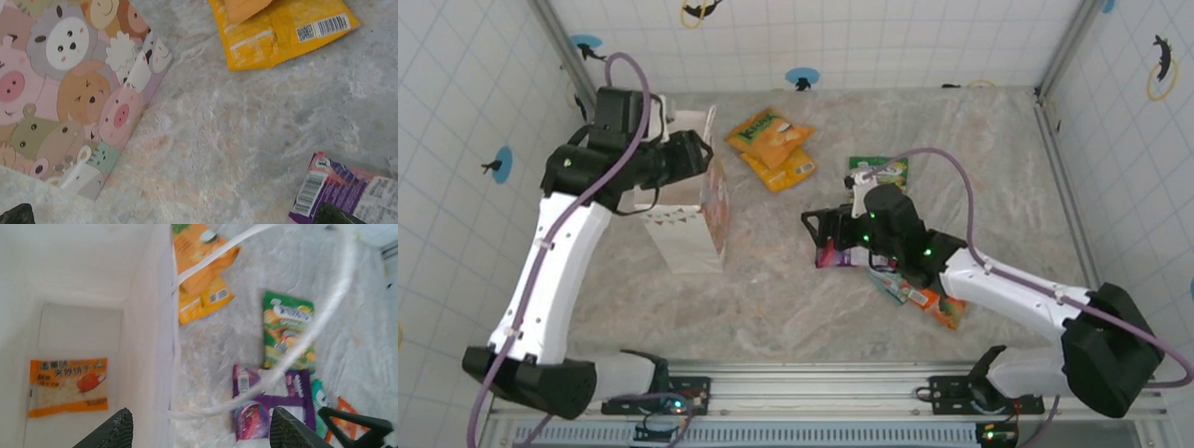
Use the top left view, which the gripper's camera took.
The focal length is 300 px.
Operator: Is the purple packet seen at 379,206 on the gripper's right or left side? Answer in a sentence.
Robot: To bring the tool in line with the purple packet seen at 379,206, nudge it right.
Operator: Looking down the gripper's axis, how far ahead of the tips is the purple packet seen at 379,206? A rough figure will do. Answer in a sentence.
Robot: Moving straight along its axis, the tool tip reaches the level of the purple packet seen at 379,206 after 7 cm.
